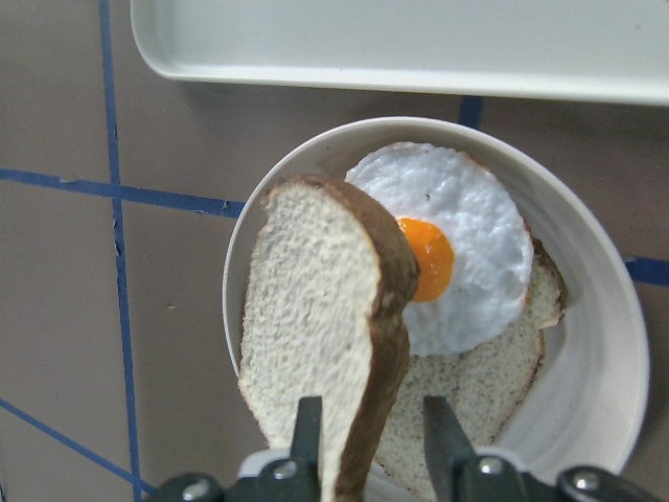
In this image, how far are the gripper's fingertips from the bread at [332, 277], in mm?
Around 53 millimeters to the bread at [332, 277].
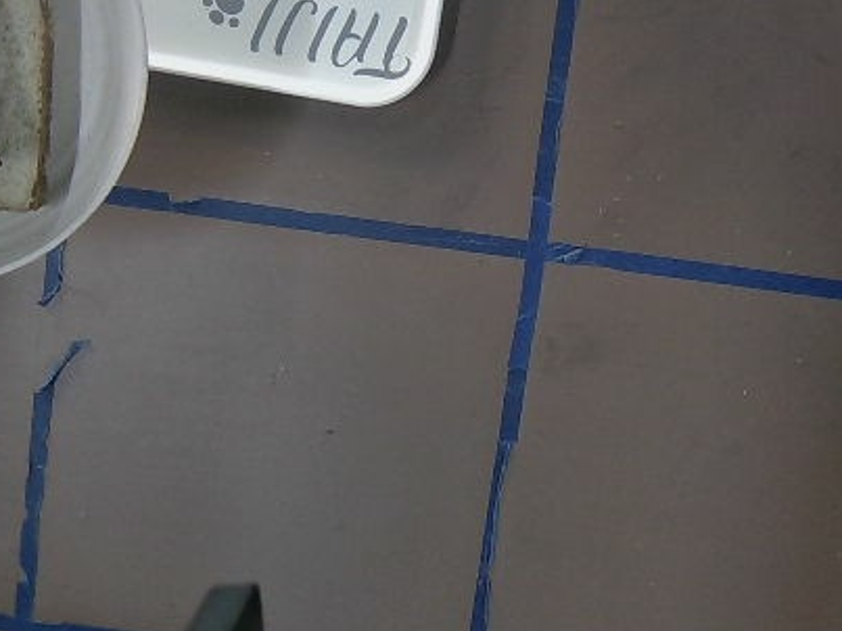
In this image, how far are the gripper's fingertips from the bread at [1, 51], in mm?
Around 301 millimeters to the bread at [1, 51].
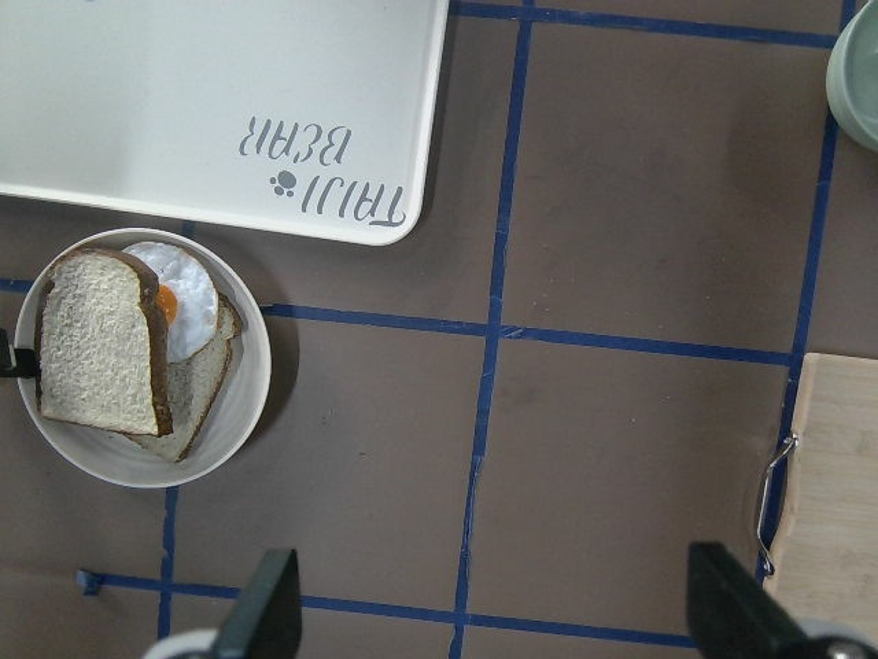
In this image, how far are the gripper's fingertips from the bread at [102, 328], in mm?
Around 406 millimeters to the bread at [102, 328].
